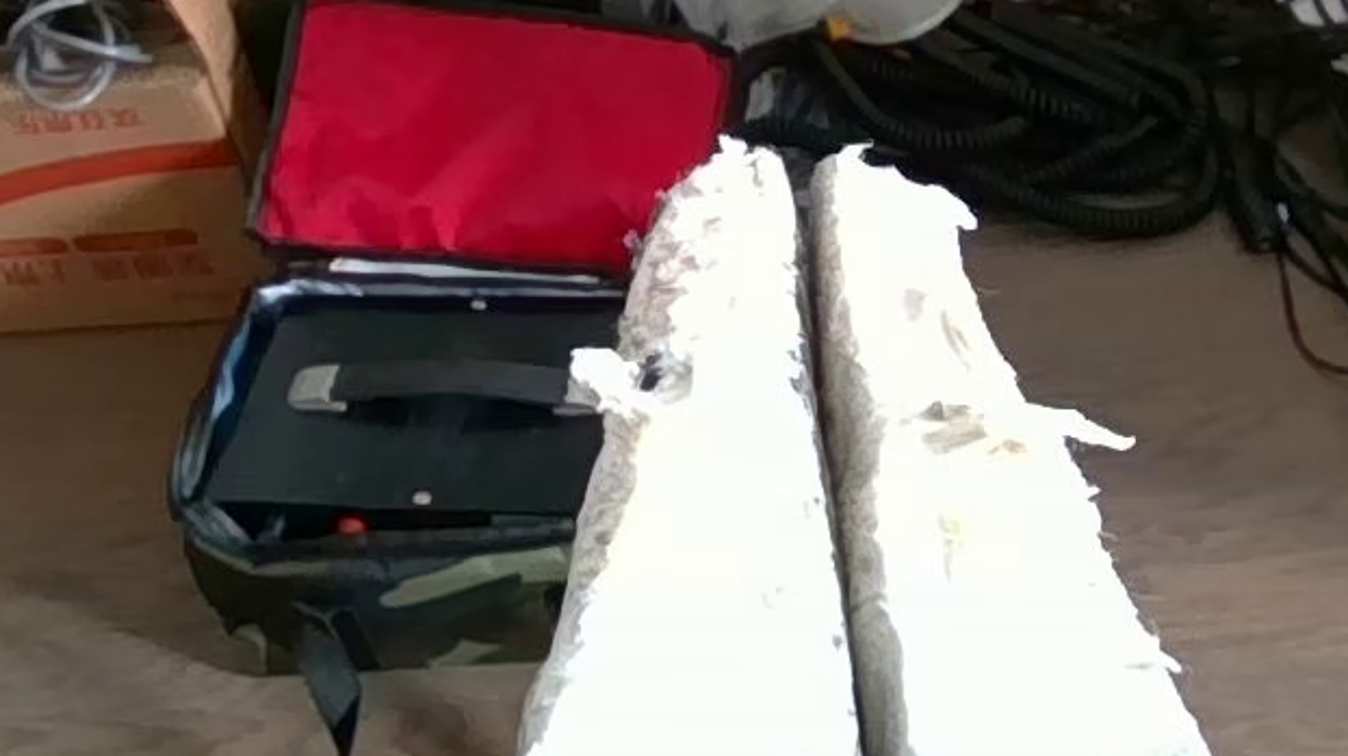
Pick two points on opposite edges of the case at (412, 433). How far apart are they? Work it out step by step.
Actual span ≈ 42.0 cm
Endpoints: (351, 664), (526, 9)
Span in pixels = √((526 − 351)² + (664 − 9)²) = 678 px
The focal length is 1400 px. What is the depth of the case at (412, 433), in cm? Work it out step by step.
Distance = focal length × actual span ÷ span in pixels = 1400 × 42.0 ÷ 678 = 86.7 cm
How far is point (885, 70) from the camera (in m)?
1.124
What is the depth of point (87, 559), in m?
0.936
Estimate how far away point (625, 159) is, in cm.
86.0
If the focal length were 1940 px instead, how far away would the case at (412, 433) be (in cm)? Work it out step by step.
Distance = focal length × actual span ÷ span in pixels = 1940 × 42.0 ÷ 678 = 120.2 cm
